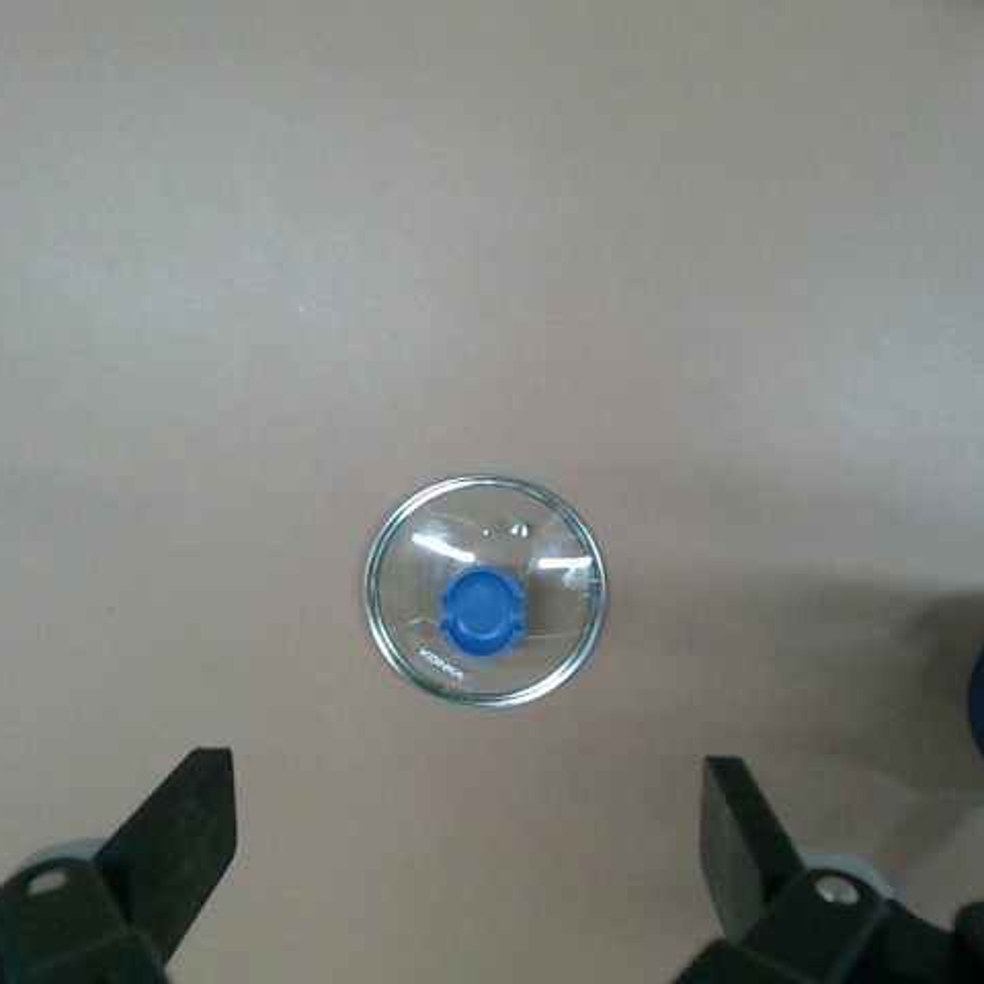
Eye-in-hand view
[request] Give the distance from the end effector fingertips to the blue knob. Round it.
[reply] 35 centimetres.
